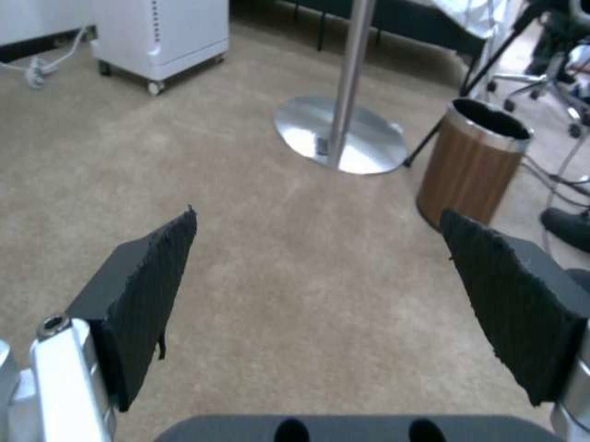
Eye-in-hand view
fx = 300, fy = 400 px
distance camera the point at column 335, row 318
[1] 60 centimetres [2] 113 centimetres [3] 213 centimetres [4] 32 centimetres
Answer:
1
Quick one: depth of the point at column 29, row 43?
[1] 199 centimetres [2] 123 centimetres
Answer:
2
For this image, determine the depth of the point at column 136, row 418.
[1] 43 centimetres [2] 23 centimetres
Answer:
1
How much further from the camera does the point at column 48, row 66 appear to be than the point at column 369, row 255?
[1] 20 centimetres [2] 43 centimetres
Answer:
2
Which has the larger distance to the camera, the point at column 321, row 396 or the point at column 260, row 160?
[1] the point at column 321, row 396 [2] the point at column 260, row 160
Answer:
2
